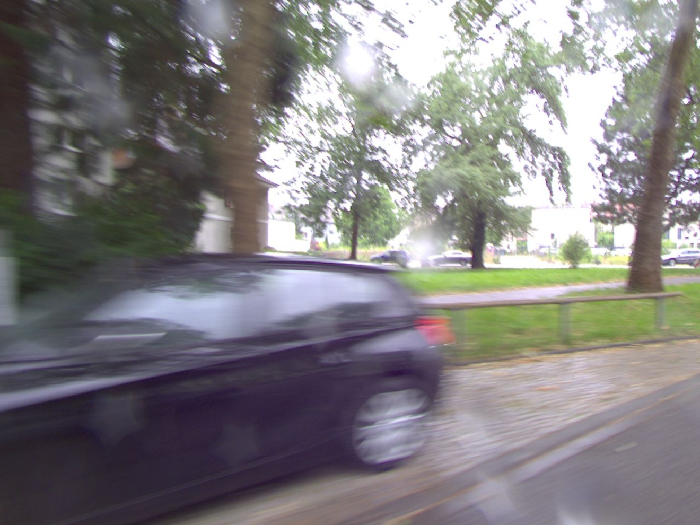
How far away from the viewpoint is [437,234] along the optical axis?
3370 cm

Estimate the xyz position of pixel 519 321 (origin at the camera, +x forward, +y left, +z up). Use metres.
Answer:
(8.64, -2.86, -0.96)

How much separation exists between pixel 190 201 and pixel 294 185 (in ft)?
42.5

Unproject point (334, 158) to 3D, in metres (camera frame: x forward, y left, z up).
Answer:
(38.06, 1.03, 7.25)

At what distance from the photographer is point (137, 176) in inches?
569

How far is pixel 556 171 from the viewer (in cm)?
3855

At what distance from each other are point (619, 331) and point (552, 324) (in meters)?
1.03

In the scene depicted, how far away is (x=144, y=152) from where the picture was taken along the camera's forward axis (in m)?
10.5

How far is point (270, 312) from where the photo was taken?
182 inches

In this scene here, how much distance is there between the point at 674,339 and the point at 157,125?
12.0 metres

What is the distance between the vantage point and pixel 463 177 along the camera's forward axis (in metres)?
27.4

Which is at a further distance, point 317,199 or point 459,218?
point 317,199

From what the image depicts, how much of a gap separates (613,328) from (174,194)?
28.7 feet

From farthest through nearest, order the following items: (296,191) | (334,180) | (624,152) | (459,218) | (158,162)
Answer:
(296,191) → (334,180) → (459,218) → (624,152) → (158,162)

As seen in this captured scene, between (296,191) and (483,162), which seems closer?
(483,162)

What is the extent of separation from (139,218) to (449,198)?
27812mm

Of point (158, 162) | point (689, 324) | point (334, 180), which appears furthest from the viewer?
point (334, 180)

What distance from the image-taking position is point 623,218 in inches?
1064

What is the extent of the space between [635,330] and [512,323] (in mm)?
1870

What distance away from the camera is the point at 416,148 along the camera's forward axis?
112 ft

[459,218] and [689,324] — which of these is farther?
[459,218]

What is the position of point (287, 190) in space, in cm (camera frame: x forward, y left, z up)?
(4189, 485, 546)

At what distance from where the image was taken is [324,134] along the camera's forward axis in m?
39.1
